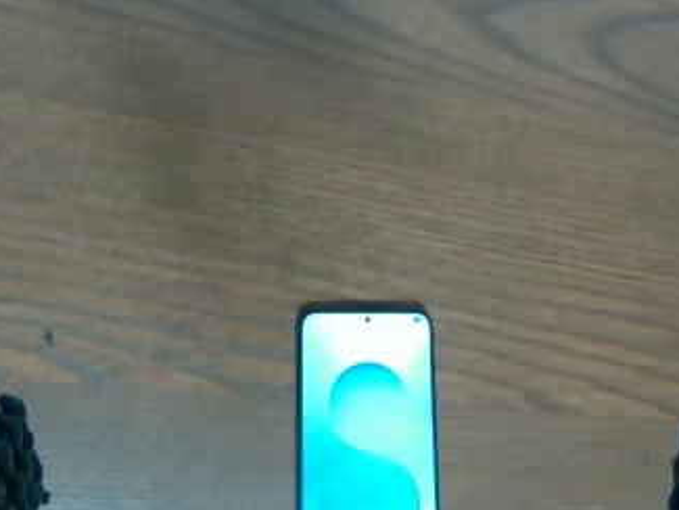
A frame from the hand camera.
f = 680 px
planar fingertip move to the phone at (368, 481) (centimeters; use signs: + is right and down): [0.3, 20.1]
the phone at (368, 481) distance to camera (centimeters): 34.9
